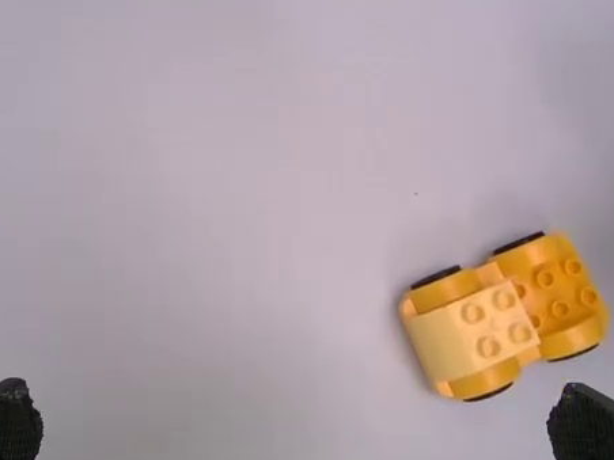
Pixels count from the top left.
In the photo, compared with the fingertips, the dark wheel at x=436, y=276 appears higher.
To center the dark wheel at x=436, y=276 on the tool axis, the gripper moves 7 cm right and 7 cm down.
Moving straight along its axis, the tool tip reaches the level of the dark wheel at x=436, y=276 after 16 cm.
